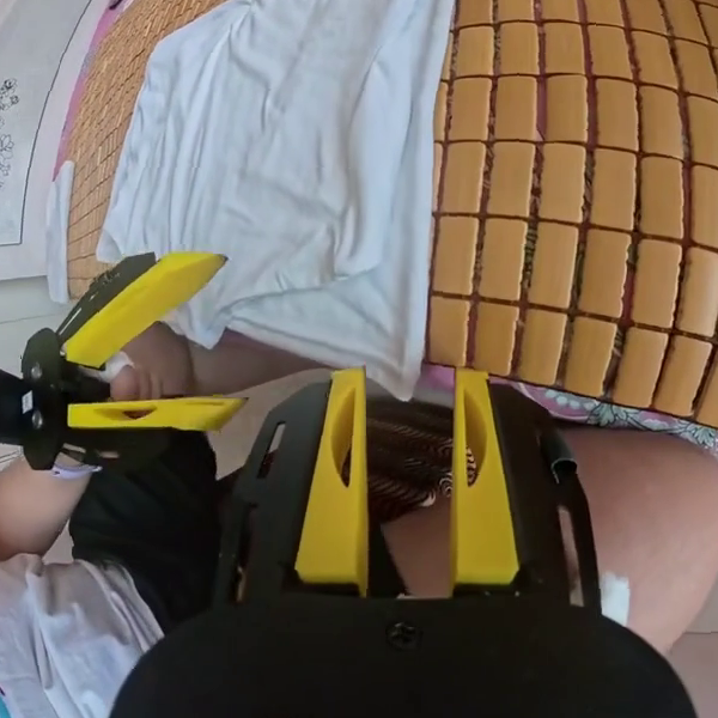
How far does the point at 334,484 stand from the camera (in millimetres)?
75

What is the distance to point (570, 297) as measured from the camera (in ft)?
0.42

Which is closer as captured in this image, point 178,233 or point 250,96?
point 250,96

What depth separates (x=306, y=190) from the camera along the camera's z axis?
19.1cm

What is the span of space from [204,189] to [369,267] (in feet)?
0.58

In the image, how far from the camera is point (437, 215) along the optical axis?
0.16 m

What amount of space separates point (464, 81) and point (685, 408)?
191mm

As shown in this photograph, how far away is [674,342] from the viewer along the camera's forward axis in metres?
0.10

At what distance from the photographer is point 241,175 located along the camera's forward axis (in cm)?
22.1

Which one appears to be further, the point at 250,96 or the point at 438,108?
the point at 250,96

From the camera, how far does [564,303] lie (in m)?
0.13

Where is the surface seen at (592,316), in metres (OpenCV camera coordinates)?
(0.101, -0.020, 0.122)

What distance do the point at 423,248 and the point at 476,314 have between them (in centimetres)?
4.3

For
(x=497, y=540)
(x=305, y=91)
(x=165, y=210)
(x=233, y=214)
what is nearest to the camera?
(x=497, y=540)

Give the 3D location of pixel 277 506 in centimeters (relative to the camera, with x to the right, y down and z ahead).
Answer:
(-1.9, 3.3, 7.1)

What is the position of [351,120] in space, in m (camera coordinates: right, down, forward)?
(-0.008, -0.135, 0.165)

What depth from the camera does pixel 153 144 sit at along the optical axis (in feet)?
0.97

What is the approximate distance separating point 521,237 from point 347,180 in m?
0.10

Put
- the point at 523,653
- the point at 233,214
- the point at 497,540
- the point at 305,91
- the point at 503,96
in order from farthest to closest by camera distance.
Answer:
1. the point at 233,214
2. the point at 305,91
3. the point at 503,96
4. the point at 497,540
5. the point at 523,653

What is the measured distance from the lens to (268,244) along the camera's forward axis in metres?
0.21

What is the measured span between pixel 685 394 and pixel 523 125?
0.14m

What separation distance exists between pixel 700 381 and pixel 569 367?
0.209 ft

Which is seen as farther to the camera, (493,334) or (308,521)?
(493,334)
